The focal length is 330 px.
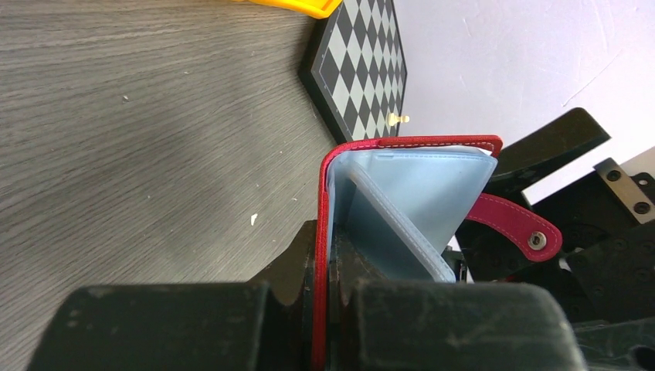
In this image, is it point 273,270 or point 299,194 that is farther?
point 299,194

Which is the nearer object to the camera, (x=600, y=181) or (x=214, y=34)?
(x=600, y=181)

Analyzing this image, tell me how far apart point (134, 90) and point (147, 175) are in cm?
4.5

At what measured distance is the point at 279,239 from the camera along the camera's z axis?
12.09 inches

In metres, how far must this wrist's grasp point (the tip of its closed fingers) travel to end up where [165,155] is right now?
0.106

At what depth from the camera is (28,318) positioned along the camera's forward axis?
0.136 meters

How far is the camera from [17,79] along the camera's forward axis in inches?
5.07

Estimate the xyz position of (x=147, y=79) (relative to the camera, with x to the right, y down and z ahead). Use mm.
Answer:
(-97, -58, 179)

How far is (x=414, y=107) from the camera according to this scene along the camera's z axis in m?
0.711

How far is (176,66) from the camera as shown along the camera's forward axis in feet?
0.642

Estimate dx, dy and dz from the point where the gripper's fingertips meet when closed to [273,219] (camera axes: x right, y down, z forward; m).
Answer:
(-0.045, 0.011, 0.146)

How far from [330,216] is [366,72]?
37.2cm

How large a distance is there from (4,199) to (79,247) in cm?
3.6

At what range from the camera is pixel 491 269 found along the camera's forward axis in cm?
19.4

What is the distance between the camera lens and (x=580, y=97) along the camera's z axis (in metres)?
0.593

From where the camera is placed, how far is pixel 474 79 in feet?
2.111

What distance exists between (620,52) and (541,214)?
55.9 centimetres

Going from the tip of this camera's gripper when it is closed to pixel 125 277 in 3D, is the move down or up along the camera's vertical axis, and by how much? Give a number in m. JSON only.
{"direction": "down", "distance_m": 0.030}

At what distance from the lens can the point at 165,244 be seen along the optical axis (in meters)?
0.195

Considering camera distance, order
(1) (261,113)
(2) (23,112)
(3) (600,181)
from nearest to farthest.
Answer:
(2) (23,112) < (3) (600,181) < (1) (261,113)

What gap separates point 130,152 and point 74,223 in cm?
4.3

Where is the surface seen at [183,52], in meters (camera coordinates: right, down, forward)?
(-0.087, -0.081, 0.200)

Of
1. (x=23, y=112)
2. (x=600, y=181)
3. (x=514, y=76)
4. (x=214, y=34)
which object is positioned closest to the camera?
(x=23, y=112)

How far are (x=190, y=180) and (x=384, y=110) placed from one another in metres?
0.386

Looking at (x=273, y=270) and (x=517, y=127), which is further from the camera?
(x=517, y=127)

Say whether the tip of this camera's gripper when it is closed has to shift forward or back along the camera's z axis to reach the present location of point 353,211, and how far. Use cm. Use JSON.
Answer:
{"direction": "back", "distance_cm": 2.3}

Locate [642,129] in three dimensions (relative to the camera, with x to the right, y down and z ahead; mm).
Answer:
(557, -100, 584)
